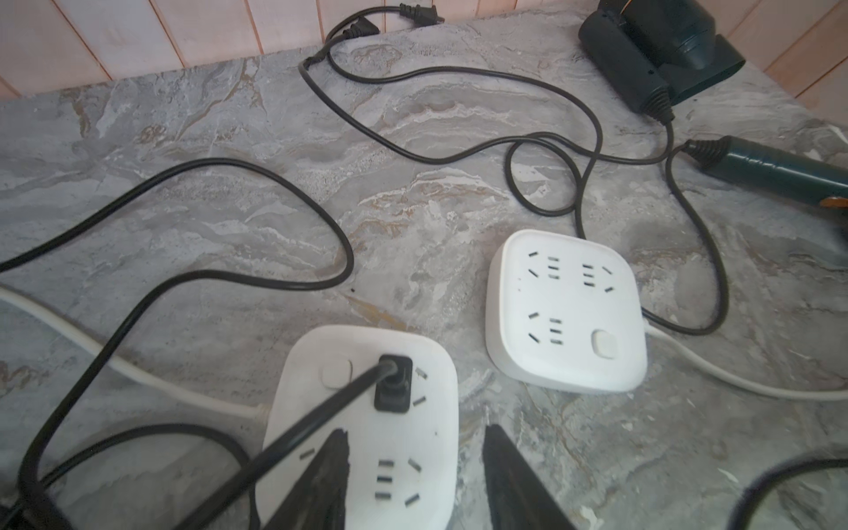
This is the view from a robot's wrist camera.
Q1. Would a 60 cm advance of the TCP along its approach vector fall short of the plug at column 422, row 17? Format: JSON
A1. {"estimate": false}

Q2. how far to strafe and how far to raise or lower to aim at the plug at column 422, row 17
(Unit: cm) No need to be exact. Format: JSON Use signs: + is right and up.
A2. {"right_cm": 1, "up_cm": 18}

